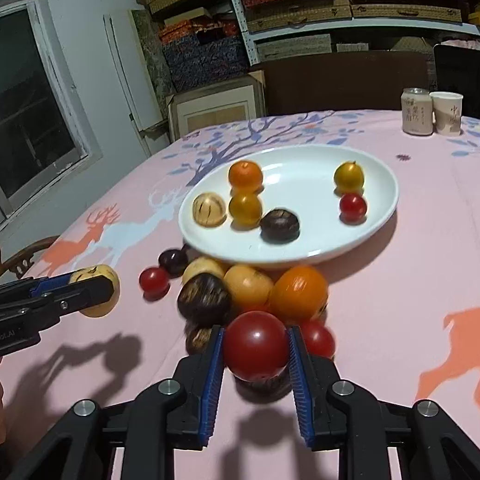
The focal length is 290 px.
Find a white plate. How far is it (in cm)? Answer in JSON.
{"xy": [297, 173], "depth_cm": 39.6}
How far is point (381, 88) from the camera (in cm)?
106.5
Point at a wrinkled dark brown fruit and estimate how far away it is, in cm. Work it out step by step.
Pixel: (205, 301)
Opposite edges: (194, 322), (216, 276)
Span in the image = √((216 - 194)² + (322 - 276)²) = 51 px
Real span ≈ 3.9 cm
Distance from the camera = focal length · real span / span in the image = 290 · 3.9 / 51 = 22.2 cm
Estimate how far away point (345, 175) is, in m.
0.31
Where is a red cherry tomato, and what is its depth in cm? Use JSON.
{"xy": [254, 344], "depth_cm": 11.1}
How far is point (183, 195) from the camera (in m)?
0.45
